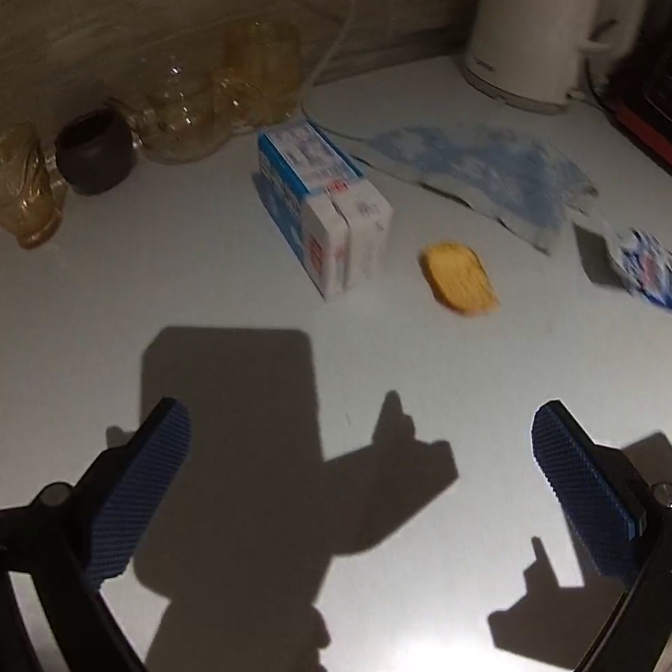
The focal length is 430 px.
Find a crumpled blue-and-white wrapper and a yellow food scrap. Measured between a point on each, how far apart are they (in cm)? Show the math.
Crumpled blue-and-white wrapper: pixel (648, 269), depth: about 27.8 cm
Yellow food scrap: pixel (459, 277), depth: about 27.3 cm
Offset in the image plane: about 16.2 cm
Depth offset = 27.8 - 27.3 = 0.5 cm
Total distance = sqrt(offset in the image plane^2 + depth offset^2) = sqrt(16.2^2 + 0.5^2) = 16.2 cm
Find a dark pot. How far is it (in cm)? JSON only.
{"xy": [95, 154], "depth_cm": 28.8}
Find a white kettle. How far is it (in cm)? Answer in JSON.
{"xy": [546, 3], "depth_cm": 33.4}
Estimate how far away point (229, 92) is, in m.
0.341
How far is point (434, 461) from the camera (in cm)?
21.3
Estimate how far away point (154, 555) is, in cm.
17.1
